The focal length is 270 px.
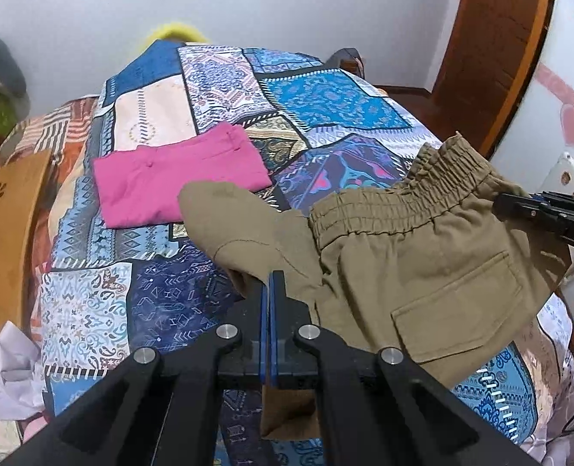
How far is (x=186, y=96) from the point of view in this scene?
1.556 ft

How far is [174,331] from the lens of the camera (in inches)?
9.49

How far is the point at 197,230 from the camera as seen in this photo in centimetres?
15.2

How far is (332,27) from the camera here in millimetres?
1272

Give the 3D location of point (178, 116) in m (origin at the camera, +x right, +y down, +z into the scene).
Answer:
(-0.215, -0.231, 0.461)

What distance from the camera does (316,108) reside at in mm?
462

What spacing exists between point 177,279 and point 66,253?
16.5cm

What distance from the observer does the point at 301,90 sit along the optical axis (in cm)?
53.2

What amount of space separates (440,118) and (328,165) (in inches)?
83.67

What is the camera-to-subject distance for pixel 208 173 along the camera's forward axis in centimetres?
38.5

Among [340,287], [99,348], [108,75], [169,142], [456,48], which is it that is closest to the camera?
[340,287]

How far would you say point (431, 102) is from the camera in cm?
197.0

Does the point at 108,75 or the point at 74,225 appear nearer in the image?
the point at 74,225

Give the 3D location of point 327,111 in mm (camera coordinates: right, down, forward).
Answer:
(79, -230, 462)

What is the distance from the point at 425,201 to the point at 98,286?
0.350 meters

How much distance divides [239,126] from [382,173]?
249 millimetres

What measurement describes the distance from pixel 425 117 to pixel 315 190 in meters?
2.007

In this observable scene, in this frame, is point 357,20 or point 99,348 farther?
point 357,20

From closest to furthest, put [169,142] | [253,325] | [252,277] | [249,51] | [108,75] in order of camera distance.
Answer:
1. [253,325]
2. [252,277]
3. [169,142]
4. [249,51]
5. [108,75]

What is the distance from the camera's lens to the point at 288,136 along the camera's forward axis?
1.340 feet

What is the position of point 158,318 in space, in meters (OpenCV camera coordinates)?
(-0.131, 0.091, 0.243)

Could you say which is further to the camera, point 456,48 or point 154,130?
point 456,48

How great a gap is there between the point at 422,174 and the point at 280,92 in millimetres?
436
